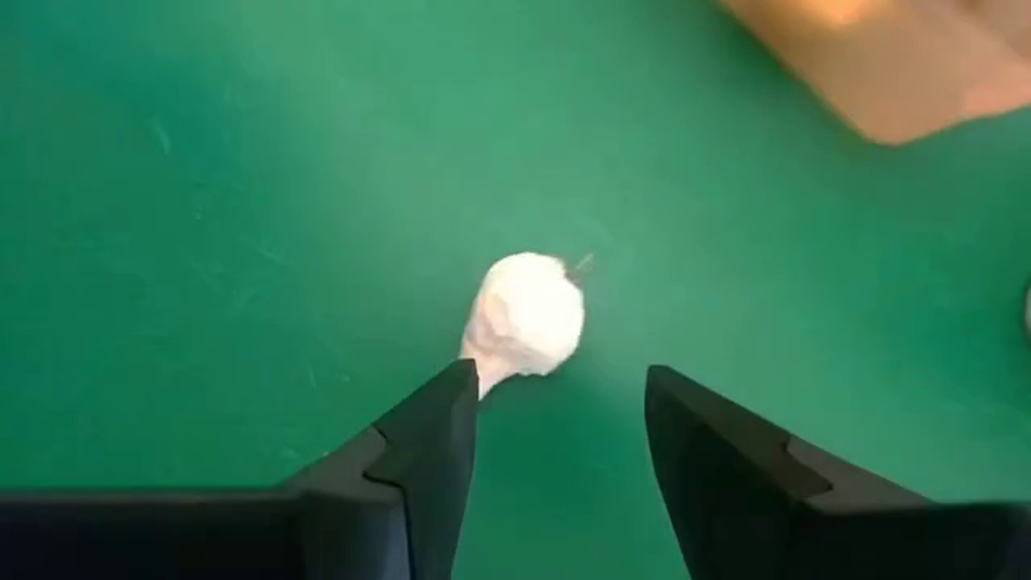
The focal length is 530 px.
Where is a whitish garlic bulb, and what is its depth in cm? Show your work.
Position in the image: (521, 339)
Edge pixels: (463, 339), (582, 294)
Size in the image = sqrt((582 - 463)**2 + (339 - 294)**2) = 127 px
True size ~ 4.4 cm
Depth = focal length * true size / size in the image = 530 * 4.4 / 127 = 18.4 cm
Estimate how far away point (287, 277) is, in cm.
20.9
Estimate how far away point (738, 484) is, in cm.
7.1
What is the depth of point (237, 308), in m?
0.208
